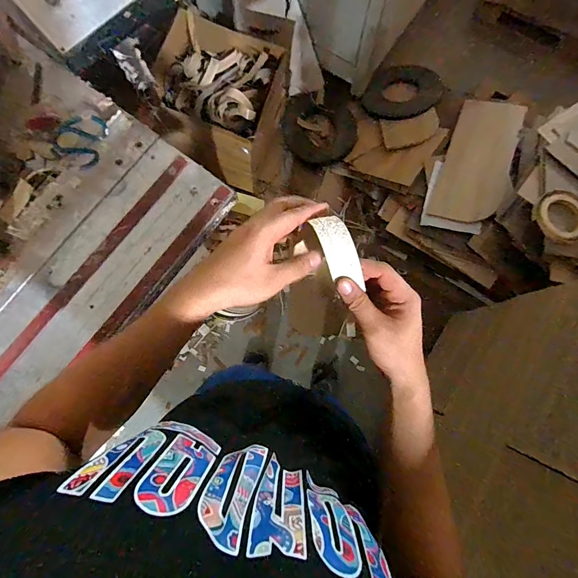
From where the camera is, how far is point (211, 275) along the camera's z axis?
0.361m

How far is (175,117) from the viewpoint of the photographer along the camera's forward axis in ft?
4.119

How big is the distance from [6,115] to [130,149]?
0.340 metres

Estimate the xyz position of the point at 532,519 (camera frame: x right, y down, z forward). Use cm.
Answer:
(42.5, 40.2, 60.3)

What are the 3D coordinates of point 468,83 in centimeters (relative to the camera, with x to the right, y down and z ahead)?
(95.2, -109.2, 183.8)

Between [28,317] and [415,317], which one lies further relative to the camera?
[28,317]

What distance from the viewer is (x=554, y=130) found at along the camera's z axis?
1.036 meters

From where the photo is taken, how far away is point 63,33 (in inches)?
25.06

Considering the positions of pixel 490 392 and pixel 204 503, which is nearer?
pixel 204 503

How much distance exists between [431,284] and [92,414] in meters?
1.296

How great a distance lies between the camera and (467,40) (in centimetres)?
183.8

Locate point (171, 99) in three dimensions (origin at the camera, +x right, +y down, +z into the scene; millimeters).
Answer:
(-475, -763, 1394)

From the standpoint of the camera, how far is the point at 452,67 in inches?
75.26

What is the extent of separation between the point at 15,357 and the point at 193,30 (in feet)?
4.232

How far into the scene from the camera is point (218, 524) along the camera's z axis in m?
0.225

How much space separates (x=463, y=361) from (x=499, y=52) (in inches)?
63.73

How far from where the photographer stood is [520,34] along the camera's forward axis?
5.381ft

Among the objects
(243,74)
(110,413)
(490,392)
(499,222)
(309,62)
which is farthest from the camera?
(309,62)

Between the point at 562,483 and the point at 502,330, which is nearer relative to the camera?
the point at 562,483

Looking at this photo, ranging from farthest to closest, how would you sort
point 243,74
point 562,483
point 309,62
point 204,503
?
point 309,62 > point 243,74 > point 562,483 > point 204,503

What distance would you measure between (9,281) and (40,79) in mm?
494

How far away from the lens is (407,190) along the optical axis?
1.409 metres

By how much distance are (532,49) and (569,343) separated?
165.5 cm
